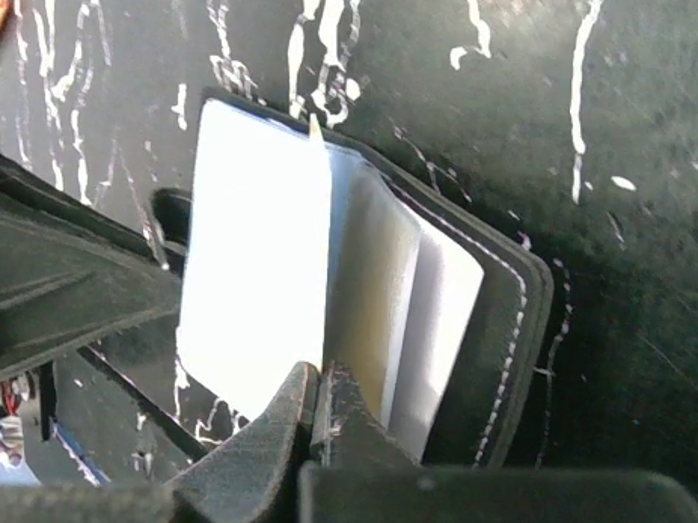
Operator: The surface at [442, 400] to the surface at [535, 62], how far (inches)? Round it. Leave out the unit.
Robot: 3
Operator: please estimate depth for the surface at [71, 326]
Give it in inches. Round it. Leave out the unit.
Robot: 9
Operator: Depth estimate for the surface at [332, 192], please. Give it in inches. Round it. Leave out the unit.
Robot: 7
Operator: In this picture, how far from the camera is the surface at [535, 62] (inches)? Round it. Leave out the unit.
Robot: 5
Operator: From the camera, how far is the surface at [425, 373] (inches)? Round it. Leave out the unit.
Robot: 6
